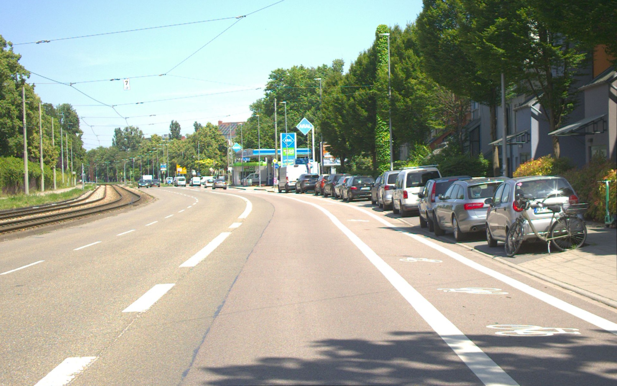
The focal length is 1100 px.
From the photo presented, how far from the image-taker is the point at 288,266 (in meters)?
17.9

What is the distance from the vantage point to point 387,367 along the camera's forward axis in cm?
873

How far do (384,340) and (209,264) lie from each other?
8470 mm

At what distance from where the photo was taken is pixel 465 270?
1840cm

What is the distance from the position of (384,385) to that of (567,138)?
109 ft

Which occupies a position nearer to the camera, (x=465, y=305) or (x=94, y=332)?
(x=94, y=332)

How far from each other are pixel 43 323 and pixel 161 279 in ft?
14.6

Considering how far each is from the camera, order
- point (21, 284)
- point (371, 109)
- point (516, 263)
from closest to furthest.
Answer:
point (21, 284) → point (516, 263) → point (371, 109)

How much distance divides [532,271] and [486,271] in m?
0.79

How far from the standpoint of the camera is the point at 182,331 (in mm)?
10671

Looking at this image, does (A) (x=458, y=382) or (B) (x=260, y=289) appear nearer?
(A) (x=458, y=382)

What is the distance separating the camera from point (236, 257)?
1996 centimetres

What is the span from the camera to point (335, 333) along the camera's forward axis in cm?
1061

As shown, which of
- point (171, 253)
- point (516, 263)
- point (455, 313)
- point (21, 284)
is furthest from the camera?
point (171, 253)

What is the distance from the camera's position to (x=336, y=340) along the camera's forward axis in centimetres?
1023

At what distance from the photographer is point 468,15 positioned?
4852 centimetres

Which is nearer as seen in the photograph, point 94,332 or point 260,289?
point 94,332

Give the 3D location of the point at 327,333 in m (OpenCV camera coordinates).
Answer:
(0.20, 1.38, 10.58)

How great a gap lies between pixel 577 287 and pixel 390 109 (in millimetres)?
53598

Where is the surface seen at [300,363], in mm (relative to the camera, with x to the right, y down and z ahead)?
(-47, 1402, 8897)

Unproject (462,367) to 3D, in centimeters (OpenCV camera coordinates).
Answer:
(125, 142, 885)

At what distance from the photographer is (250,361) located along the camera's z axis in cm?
900

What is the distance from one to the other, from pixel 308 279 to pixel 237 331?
5.22m
